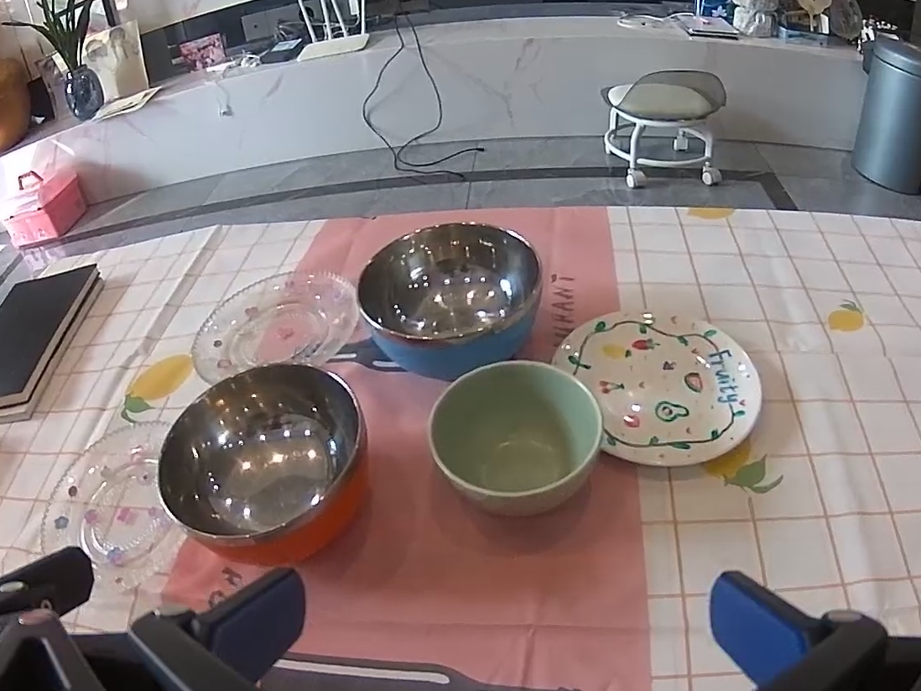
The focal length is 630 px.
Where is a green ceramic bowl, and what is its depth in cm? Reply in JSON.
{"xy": [515, 437], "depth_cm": 40.2}
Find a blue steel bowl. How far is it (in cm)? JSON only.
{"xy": [448, 298], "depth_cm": 45.4}
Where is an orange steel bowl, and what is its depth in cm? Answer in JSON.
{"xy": [263, 453], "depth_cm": 37.7}
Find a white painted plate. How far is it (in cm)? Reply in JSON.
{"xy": [658, 386], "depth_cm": 43.3}
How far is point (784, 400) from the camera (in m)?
0.425
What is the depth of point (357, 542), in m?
0.373
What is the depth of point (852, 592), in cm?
32.6
